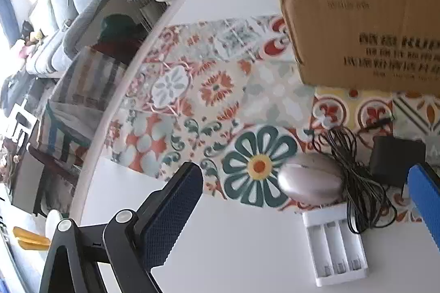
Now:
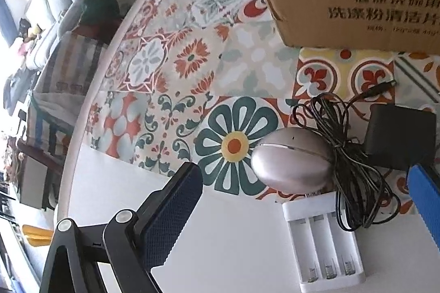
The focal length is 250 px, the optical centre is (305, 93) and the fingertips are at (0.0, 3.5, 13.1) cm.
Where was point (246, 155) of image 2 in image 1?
[270, 174]
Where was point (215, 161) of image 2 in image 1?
[241, 179]
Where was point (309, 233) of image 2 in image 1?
[324, 236]
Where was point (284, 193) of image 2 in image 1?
[303, 205]
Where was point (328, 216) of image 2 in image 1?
[339, 222]
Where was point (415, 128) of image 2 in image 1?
[408, 154]
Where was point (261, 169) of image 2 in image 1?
[286, 184]
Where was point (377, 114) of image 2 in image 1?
[379, 143]
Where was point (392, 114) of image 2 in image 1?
[390, 143]
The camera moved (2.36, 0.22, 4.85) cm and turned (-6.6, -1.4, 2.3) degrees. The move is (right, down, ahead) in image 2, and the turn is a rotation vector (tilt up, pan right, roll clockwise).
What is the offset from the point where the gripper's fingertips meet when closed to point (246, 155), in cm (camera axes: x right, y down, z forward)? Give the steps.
In image 1: (270, 174)
Lens distortion: small
Corrected for the turn = (270, 174) rotated by (6.6, 1.4, -2.3) degrees = (280, 144)
Disparity in x = 280 - 246 = 34 px
Pixels from centre = 280 - 305 = -25 px
Depth = (focal length * move right - pixels from centre * move ahead) / disparity = (250 * 2.36 - (-25) * 4.85) / 34 = (590 - (-121.25)) / 34 = 711.25 / 34 = 20.9 cm
Right of the camera ≈ -5.1 cm
Down from the camera ≈ 5.4 cm
From the fingertips = (right, down, depth) - fingertips = (-5.1, 5.4, 20.9) - (0.0, 3.5, 13.1) = (-5.1, 1.9, 7.8) cm
Would the fingertips close on that exact spot? no
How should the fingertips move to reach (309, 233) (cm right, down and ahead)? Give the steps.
In image 1: (324, 236)
Lens distortion: too large to triangulate
Depth ≈ 16.3 cm
Right of the camera ≈ 0.3 cm
Down from the camera ≈ 10.2 cm
From the fingertips = (right, down, depth) - fingertips = (0.3, 10.2, 16.3) - (0.0, 3.5, 13.1) = (0.3, 6.7, 3.2) cm
Would the fingertips close on that exact spot? no
